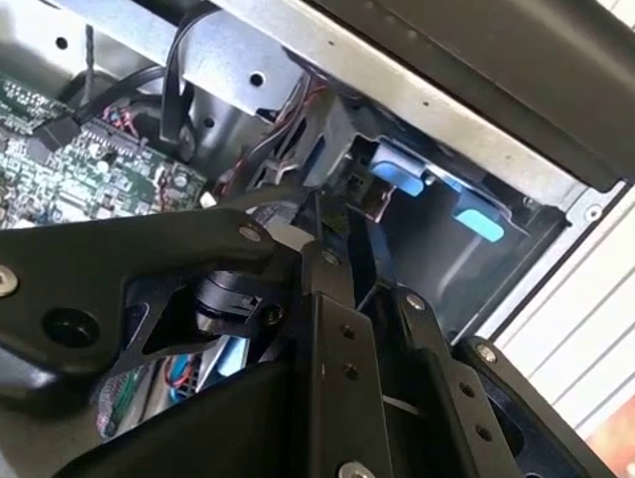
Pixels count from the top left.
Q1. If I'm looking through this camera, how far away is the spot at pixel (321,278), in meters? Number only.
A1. 0.111

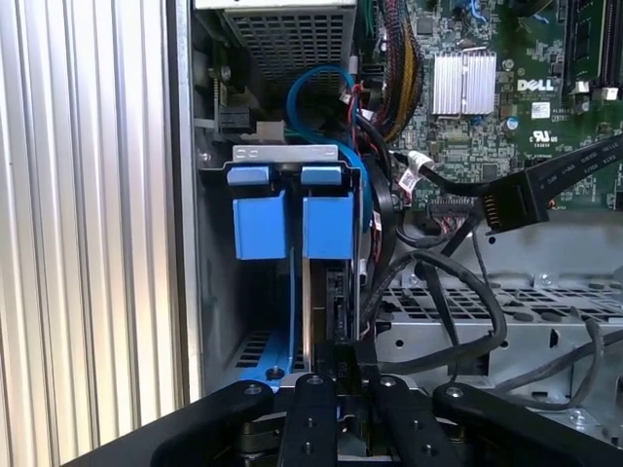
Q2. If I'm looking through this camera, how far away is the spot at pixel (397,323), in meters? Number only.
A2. 0.224

